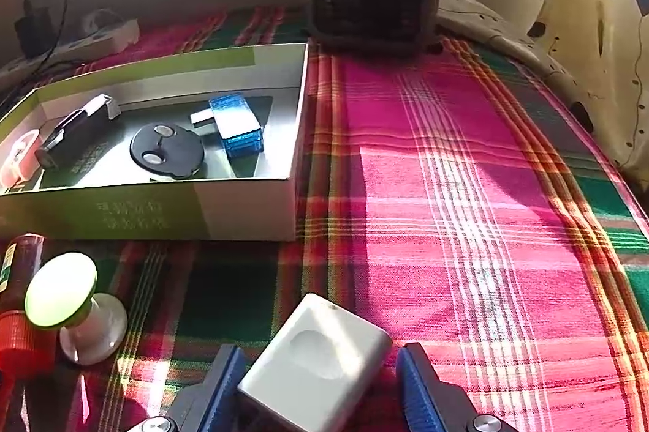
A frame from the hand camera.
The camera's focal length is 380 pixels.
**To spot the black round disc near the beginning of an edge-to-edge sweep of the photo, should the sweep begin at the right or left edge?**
left

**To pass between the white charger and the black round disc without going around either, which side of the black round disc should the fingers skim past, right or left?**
right

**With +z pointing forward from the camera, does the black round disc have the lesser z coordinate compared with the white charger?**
no

